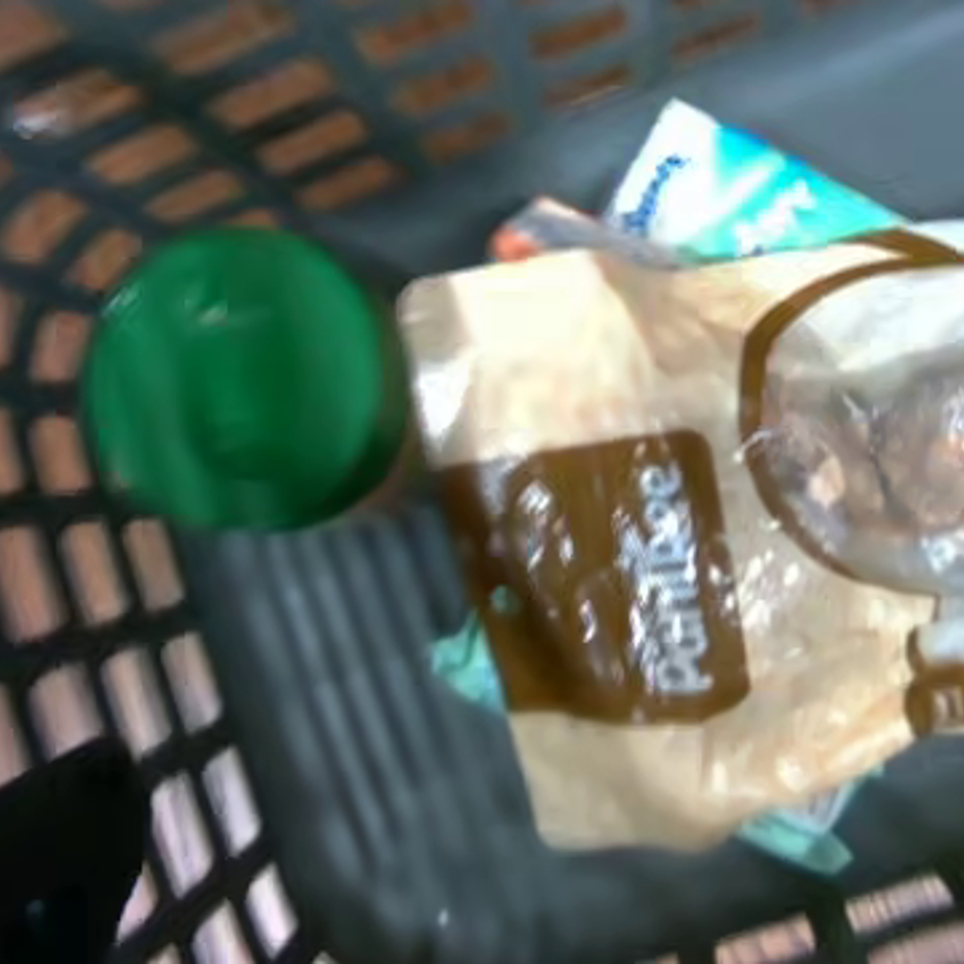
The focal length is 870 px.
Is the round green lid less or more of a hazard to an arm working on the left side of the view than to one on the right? More.
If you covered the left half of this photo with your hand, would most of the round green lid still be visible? No.
